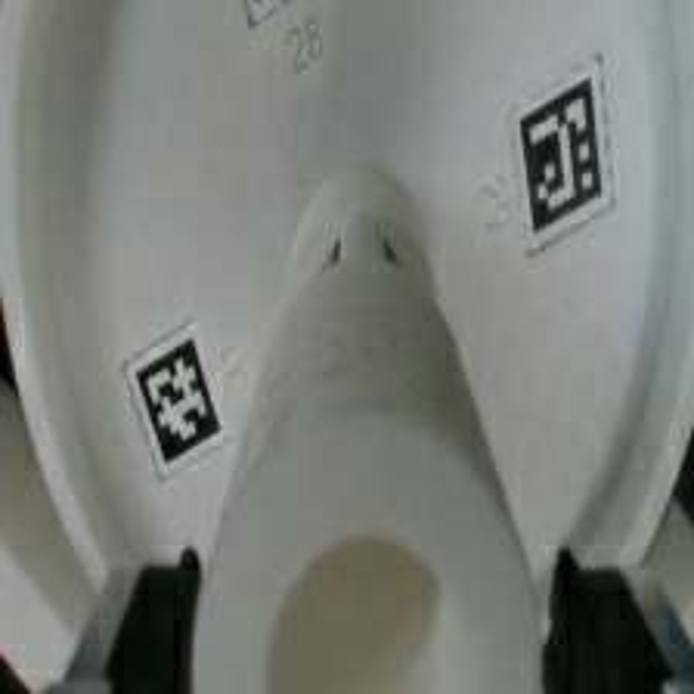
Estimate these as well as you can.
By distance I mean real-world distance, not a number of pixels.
- range the spot at pixel x=673, y=469 to the spot at pixel x=215, y=469: 14.7 cm
- the spot at pixel x=621, y=367 distance to camera: 15.7 cm
- d(the spot at pixel x=621, y=367, the spot at pixel x=218, y=320): 12.8 cm
- true distance the spot at pixel x=147, y=388 to the spot at pixel x=593, y=481: 14.9 cm
- the spot at pixel x=215, y=469 camera depth: 16.6 cm
- camera depth of the spot at pixel x=147, y=388: 16.0 cm
